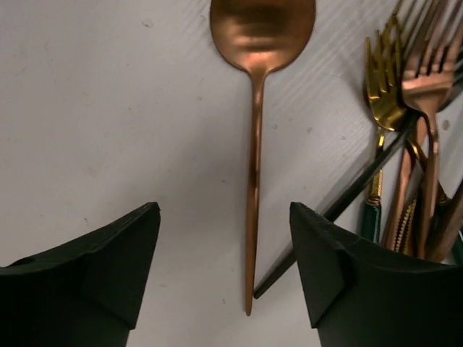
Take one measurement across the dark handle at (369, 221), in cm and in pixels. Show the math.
Actual size ≈ 1.0 cm
Opposite edges: (362, 221), (380, 223)
Size in the image = √((380 − 362)² + (223 − 221)²) = 18 px
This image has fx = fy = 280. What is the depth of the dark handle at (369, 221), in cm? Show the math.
Depth = focal length × actual size ÷ size in the image = 280 × 1.0 ÷ 18 = 15.6 cm
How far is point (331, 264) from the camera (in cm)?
8.7
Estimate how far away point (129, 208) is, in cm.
17.5
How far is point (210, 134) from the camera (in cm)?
16.0
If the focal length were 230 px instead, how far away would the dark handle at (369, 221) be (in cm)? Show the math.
Depth = focal length × actual size ÷ size in the image = 230 × 1.0 ÷ 18 = 12.8 cm
